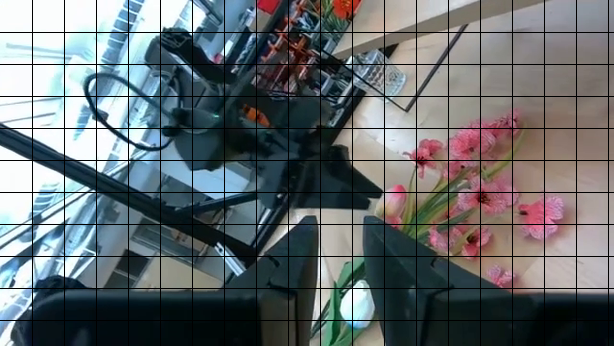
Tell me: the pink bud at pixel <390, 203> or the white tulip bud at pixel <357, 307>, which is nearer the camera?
The white tulip bud

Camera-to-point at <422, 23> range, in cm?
19.5 centimetres

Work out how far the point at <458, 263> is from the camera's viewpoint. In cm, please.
26.5 centimetres

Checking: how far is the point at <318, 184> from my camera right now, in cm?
34.0 centimetres

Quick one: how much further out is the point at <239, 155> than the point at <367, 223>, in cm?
26.0 centimetres

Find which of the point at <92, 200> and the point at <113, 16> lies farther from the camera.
The point at <92, 200>

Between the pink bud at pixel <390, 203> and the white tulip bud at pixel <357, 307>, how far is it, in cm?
12.8 centimetres

